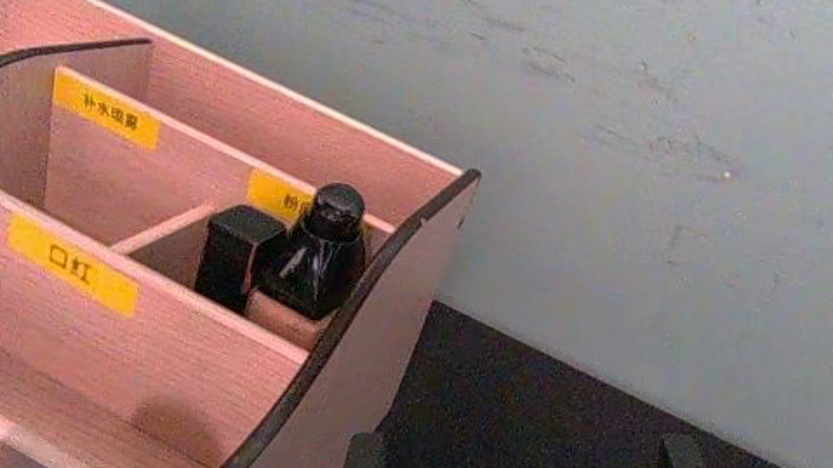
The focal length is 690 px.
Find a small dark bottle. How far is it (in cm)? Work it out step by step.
Location: (315, 272)
Endpoints: (288, 306), (362, 201)
Apparent size = sqrt((362 - 288)**2 + (306 - 201)**2) = 128 px
Physical size ~ 4.1 cm
Depth = focal length * physical size / apparent size = 690 * 4.1 / 128 = 22.1 cm
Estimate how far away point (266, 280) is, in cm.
22.3
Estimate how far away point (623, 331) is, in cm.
43.5
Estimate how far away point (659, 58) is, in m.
0.372
